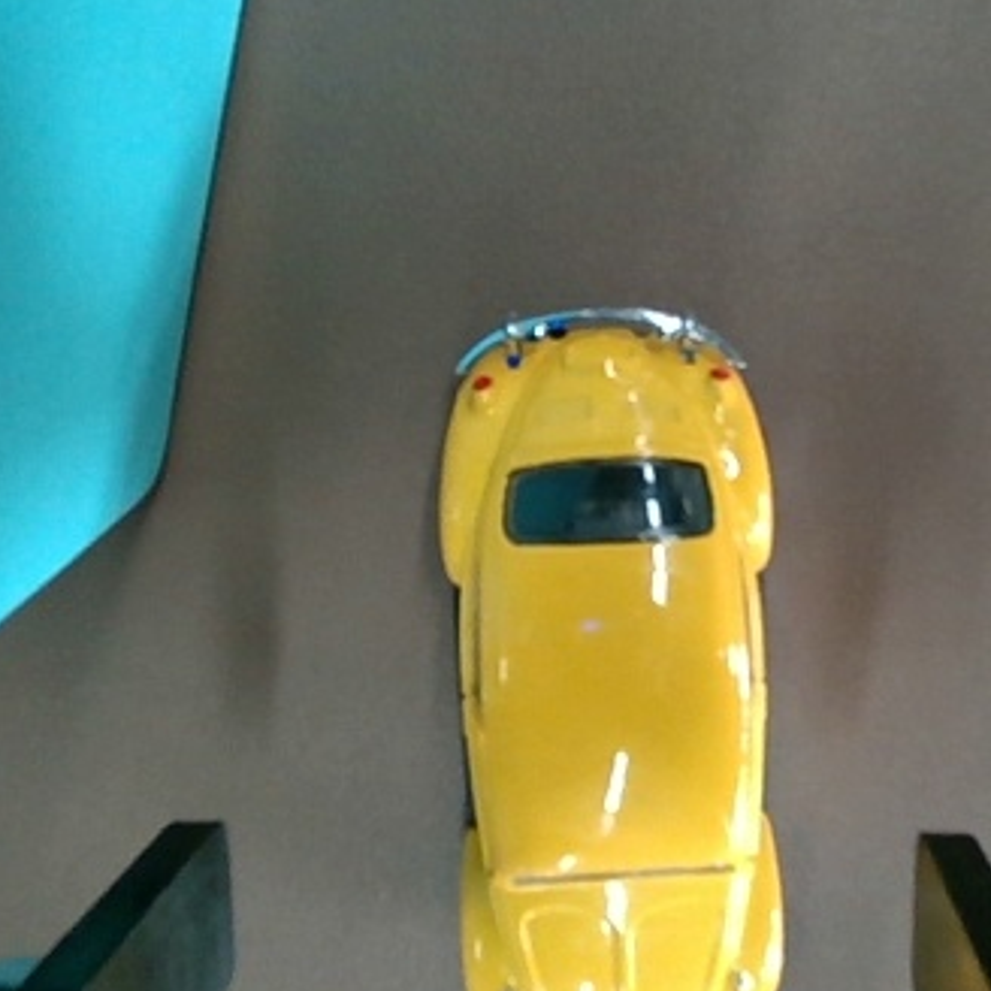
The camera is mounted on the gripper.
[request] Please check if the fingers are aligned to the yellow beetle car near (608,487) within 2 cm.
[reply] No.
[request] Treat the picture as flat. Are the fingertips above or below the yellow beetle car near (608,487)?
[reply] Below.
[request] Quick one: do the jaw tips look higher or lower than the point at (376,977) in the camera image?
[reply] Higher.
